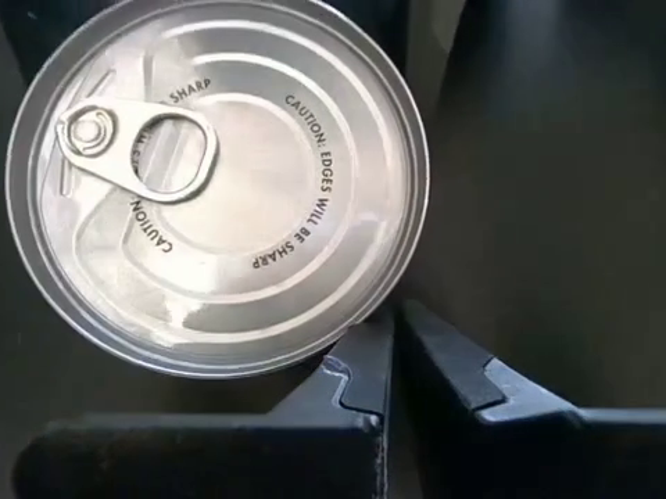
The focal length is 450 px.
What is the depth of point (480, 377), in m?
0.067
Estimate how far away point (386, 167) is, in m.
0.098
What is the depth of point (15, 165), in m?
0.095
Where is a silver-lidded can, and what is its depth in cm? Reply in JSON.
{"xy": [217, 164], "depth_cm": 9.6}
